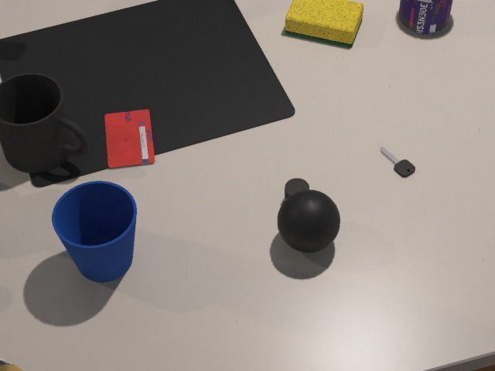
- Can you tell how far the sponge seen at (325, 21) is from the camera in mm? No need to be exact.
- approx. 1199 mm
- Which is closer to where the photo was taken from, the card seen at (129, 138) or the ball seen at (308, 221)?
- the ball
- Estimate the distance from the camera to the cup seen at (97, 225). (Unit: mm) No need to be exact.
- approx. 1008 mm
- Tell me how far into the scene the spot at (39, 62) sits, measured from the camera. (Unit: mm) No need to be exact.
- approx. 1197 mm
